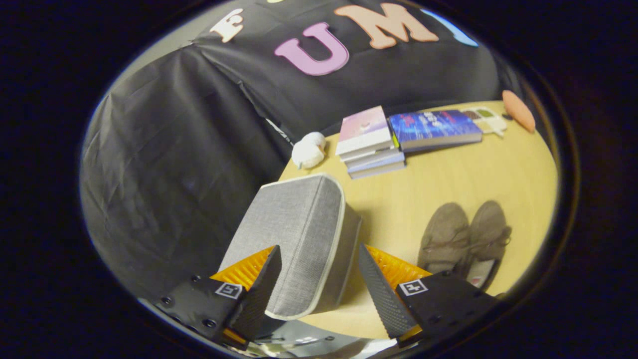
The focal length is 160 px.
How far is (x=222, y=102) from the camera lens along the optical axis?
0.621m

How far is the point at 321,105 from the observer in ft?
2.425

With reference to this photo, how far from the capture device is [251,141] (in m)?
0.774

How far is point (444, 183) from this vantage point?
0.294 meters

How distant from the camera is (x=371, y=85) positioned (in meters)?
0.572

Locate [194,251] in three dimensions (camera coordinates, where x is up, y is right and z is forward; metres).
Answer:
(-0.301, -0.519, 0.456)

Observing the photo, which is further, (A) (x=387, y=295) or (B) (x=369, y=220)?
(B) (x=369, y=220)

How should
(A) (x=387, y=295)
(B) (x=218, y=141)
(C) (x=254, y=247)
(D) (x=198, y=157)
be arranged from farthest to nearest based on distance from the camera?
(B) (x=218, y=141)
(D) (x=198, y=157)
(C) (x=254, y=247)
(A) (x=387, y=295)

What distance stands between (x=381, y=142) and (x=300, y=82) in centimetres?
58.7

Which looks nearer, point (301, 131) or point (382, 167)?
point (382, 167)

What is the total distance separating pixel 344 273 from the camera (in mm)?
277

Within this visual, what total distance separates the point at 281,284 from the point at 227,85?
40.07 inches

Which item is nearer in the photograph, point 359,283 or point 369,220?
point 359,283

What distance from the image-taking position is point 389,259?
0.104 metres

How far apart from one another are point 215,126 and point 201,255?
66.1 centimetres

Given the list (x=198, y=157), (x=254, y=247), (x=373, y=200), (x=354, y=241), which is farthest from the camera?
(x=198, y=157)

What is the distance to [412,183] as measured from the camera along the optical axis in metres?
0.348

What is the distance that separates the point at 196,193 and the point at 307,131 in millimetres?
694

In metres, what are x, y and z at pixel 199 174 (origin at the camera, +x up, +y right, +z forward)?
(0.055, -0.514, 0.537)

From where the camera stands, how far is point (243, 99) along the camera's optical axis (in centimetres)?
71.4

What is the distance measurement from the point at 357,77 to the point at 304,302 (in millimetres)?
835

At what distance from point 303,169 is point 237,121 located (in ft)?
1.544

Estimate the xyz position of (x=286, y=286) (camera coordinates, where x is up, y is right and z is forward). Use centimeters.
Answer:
(-13.4, -4.3, 15.3)
